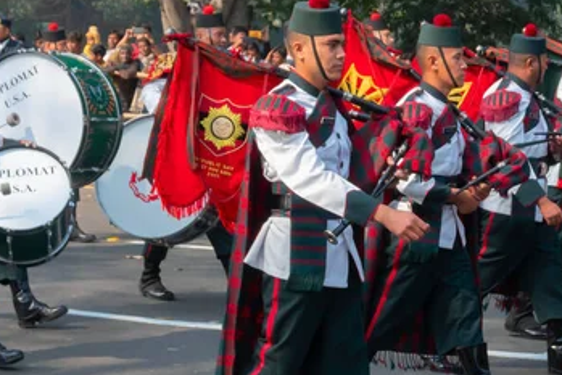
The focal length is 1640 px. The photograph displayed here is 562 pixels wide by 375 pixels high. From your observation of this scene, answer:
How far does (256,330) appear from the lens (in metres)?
6.22

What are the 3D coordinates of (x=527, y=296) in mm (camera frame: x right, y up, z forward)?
(1449, -644, 9643)

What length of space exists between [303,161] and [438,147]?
1.64 m

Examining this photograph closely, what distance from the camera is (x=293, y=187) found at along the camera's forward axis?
5.80m

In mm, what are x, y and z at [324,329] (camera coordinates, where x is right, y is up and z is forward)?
(162, -527, 6102)

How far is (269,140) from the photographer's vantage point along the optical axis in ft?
19.1

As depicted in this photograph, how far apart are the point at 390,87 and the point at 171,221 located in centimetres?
244

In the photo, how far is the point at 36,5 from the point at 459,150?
56414 mm

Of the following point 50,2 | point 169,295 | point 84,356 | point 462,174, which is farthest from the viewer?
point 50,2

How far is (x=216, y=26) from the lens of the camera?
43.5 ft

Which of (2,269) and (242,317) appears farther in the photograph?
(2,269)

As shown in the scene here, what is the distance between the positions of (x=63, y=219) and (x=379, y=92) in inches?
70.2

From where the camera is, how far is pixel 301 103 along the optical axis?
19.5 ft

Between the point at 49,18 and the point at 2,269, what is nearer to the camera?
the point at 2,269

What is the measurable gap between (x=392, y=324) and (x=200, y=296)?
13.0ft

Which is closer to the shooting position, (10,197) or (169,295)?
(10,197)

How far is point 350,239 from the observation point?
6.15m

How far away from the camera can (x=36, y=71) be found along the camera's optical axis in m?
9.89

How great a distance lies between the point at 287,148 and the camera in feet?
19.0

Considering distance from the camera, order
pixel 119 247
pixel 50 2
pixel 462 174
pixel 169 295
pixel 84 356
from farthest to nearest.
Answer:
pixel 50 2, pixel 119 247, pixel 169 295, pixel 84 356, pixel 462 174

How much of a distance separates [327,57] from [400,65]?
220 cm

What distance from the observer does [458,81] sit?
743cm

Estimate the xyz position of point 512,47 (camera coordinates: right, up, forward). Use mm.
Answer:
(1219, 736, 8657)
